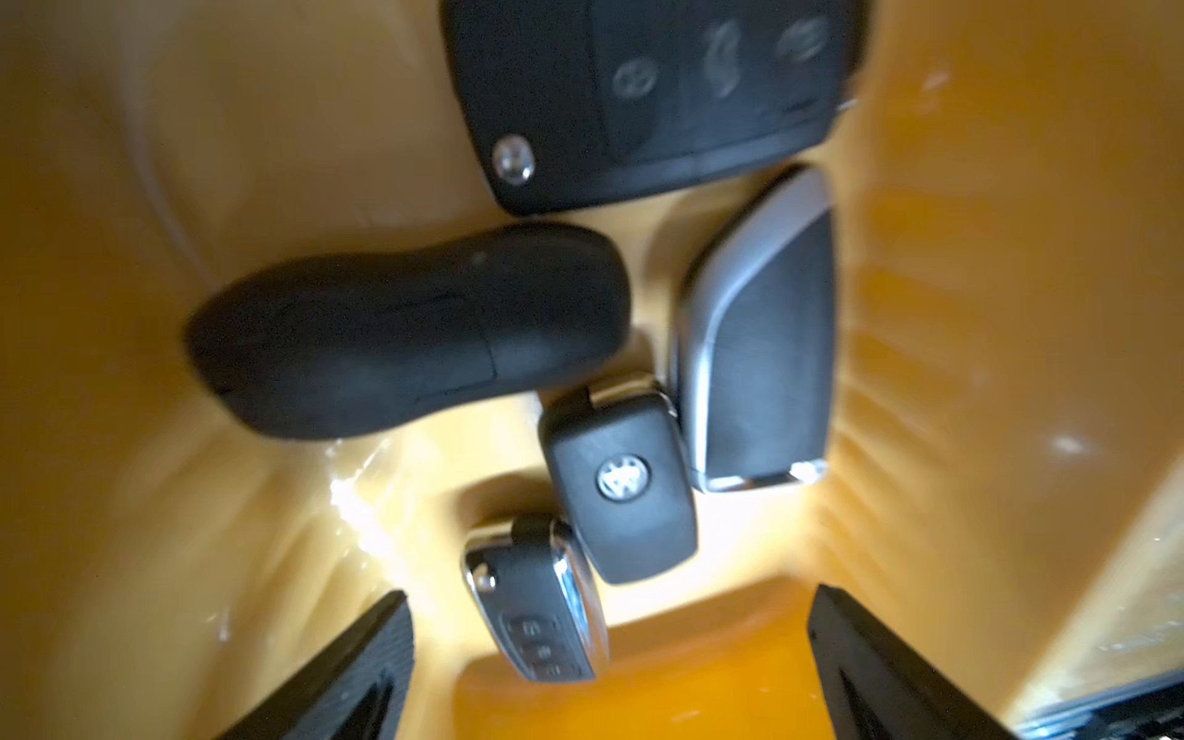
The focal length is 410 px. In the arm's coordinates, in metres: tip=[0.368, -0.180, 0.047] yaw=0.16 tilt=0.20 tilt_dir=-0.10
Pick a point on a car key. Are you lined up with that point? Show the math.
Car key: at (528, 574)
Going straight down, the gripper lands at: (594, 542)
Error right in the image ≈ -0.018 m
Error up in the image ≈ -0.008 m
Image right, in the arm's axes = (cos(yaw), sin(yaw)) = (cos(0.16), sin(0.16)) = (0.987, 0.159)
Image up, in the arm's axes = (-sin(yaw), cos(yaw)) = (-0.159, 0.987)
Move = error right × image right + error up × image up = -0.018 × (0.987, 0.159) + (-0.008) × (-0.159, 0.987) = (-0.016, -0.011) m
New position = tip + move = (0.368, -0.180) + (-0.016, -0.011) = (0.352, -0.191) m
Length of the move = √((-0.016)² + (-0.011)²) = 0.019 m
Lined up (within 0.02 m)? 0.019 < 0.02, so yes
